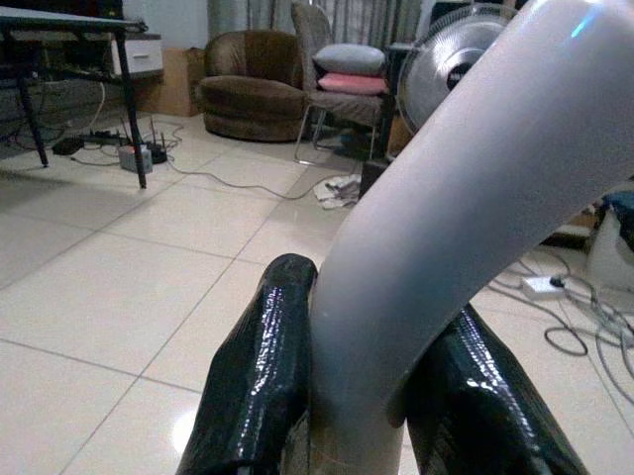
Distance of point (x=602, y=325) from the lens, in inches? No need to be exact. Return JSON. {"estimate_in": 44}
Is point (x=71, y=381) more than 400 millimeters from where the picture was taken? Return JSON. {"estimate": true}
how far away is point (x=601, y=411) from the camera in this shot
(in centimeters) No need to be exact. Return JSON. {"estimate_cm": 88}
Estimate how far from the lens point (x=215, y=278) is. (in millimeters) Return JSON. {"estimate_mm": 1151}
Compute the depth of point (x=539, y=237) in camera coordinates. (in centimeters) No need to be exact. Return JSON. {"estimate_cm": 6}
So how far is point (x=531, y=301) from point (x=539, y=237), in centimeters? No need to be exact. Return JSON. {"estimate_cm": 130}
